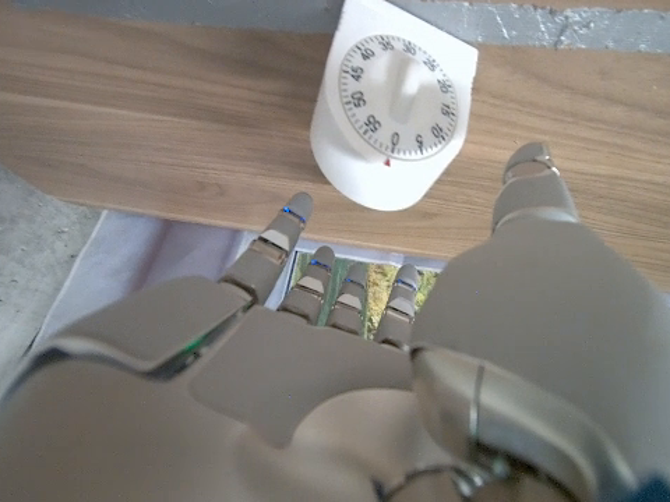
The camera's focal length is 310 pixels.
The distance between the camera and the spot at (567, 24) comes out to 15.4 cm.
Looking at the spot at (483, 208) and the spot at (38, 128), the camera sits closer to the spot at (483, 208).
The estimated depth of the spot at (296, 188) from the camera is 33.0 cm.
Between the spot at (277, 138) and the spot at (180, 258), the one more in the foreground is the spot at (277, 138).
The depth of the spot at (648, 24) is 14.5 cm.
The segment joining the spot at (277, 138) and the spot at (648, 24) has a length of 24.4 cm.
